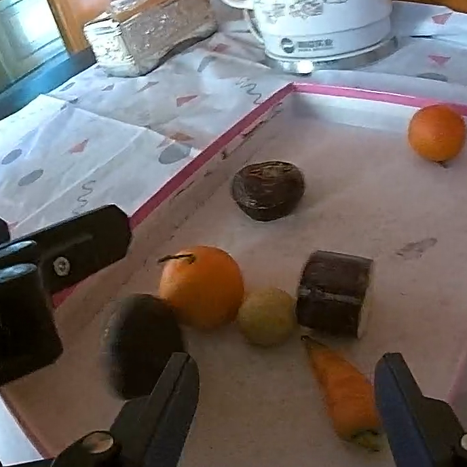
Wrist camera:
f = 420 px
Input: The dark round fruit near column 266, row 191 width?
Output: 4.3 cm
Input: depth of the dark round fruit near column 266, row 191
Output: 23.6 cm
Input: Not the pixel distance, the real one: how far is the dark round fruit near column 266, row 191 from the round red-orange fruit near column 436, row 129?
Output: 11.2 cm
